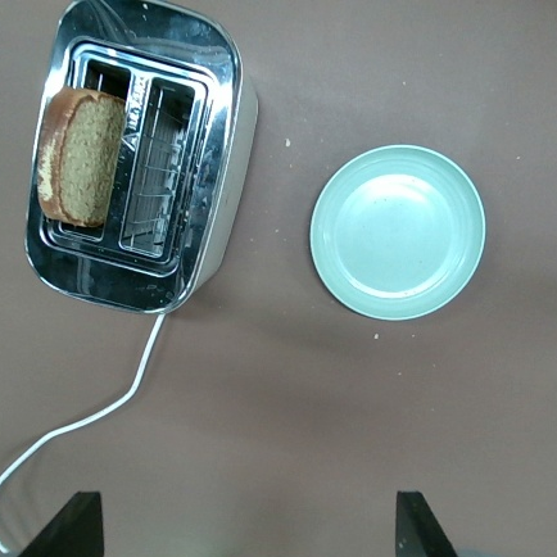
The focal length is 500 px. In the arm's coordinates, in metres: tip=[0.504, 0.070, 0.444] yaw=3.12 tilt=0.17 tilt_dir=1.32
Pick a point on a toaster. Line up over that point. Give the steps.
Toaster: at (159, 57)
Spot straight below the gripper: (288, 270)
Gap right in the image ≈ -0.091 m
Gap up in the image ≈ 0.198 m
Image right, in the arm's axes = (cos(yaw), sin(yaw)) = (cos(3.12), sin(3.12)) = (-1.000, 0.022)
Image up, in the arm's axes = (-sin(yaw), cos(yaw)) = (-0.022, -1.000)
Move = gap right * image right + gap up * image up = -0.091 * (-1.000, 0.022) + 0.198 * (-0.022, -1.000) = (0.087, -0.200) m
Goal = tip + move = (0.504, 0.070) + (0.087, -0.200) = (0.591, -0.130) m
Length of the move = sqrt(0.087^2 + (-0.200)^2) = 0.218 m
Lined up to begin with (within 0.02 m)? 0.218 >= 0.02, so no
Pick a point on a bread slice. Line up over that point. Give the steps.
Bread slice: at (82, 122)
Spot straight below the gripper: (288, 270)
Gap right in the image ≈ -0.146 m
Gap up in the image ≈ 0.149 m
Image right, in the arm's axes = (cos(yaw), sin(yaw)) = (cos(3.12), sin(3.12)) = (-1.000, 0.022)
Image up, in the arm's axes = (-sin(yaw), cos(yaw)) = (-0.022, -1.000)
Move = gap right * image right + gap up * image up = -0.146 * (-1.000, 0.022) + 0.149 * (-0.022, -1.000) = (0.143, -0.152) m
Goal = tip + move = (0.504, 0.070) + (0.143, -0.152) = (0.647, -0.082) m
Length of the move = sqrt(0.143^2 + (-0.152)^2) = 0.209 m
Lined up to begin with (within 0.02 m)? 0.209 >= 0.02, so no
